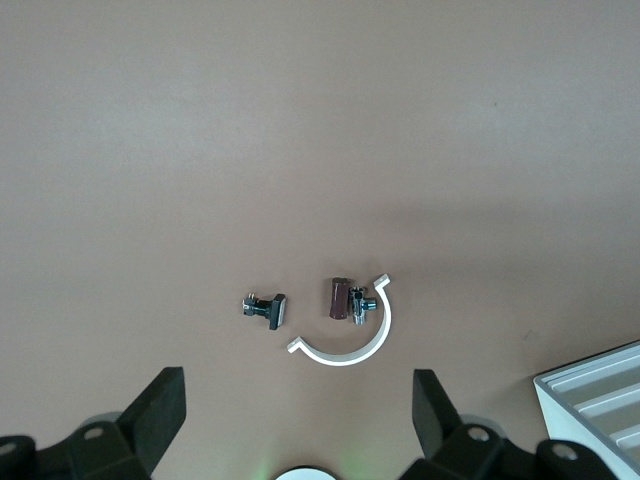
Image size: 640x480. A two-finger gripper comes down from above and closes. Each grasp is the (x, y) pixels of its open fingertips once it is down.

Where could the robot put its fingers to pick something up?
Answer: [[264, 293], [265, 330]]

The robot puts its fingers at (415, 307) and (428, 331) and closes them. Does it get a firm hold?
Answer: No

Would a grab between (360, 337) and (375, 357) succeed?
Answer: Yes

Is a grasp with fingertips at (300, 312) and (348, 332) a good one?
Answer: No

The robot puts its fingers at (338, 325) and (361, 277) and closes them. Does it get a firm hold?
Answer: Yes

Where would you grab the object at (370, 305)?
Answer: [[343, 322], [358, 280]]

